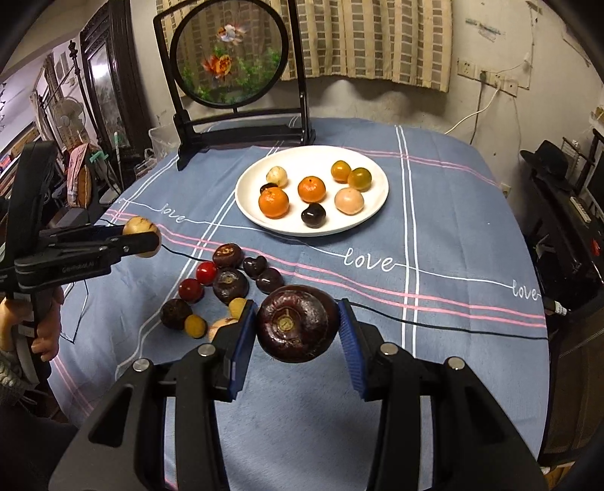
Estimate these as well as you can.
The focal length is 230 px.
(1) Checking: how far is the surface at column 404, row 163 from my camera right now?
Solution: 41.4 centimetres.
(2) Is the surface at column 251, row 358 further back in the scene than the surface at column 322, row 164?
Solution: Nope.
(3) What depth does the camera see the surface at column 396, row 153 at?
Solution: 43.8 centimetres.
